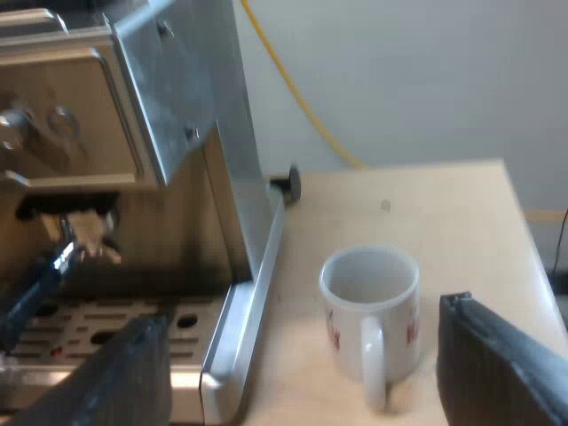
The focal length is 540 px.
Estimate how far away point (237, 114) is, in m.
0.51
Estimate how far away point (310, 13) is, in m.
1.13
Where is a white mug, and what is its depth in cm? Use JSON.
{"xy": [368, 293], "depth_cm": 50.2}
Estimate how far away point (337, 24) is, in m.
1.14
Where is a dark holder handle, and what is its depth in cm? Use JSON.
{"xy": [31, 302], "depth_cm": 38.0}
